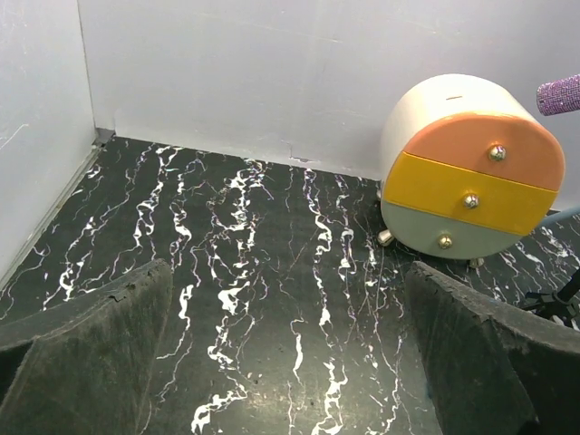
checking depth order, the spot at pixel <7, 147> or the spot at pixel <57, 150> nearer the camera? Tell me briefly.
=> Should be the spot at pixel <7, 147>.
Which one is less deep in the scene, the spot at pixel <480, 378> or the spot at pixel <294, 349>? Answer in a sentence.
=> Pretty sure it's the spot at pixel <480, 378>.
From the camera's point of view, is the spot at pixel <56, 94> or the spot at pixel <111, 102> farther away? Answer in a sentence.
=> The spot at pixel <111, 102> is the more distant one.
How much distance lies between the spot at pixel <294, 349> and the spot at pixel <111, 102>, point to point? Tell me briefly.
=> roughly 55.7 cm
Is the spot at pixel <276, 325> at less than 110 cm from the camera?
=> yes
